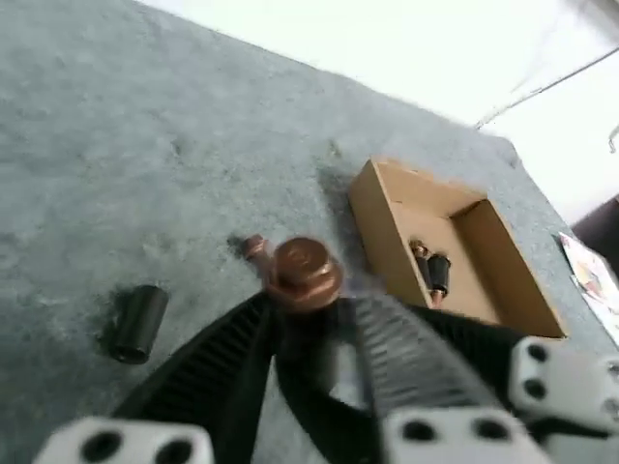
Of pixel column 439, row 367 and the copper-headed metal bolt at column 302, row 272, the more remote from the camera is the copper-headed metal bolt at column 302, row 272.
Of pixel column 365, row 39 and pixel column 307, row 209, the lower depth value goes to pixel column 307, row 209.
The scene depth at pixel column 582, row 162 is 99.0 centimeters.
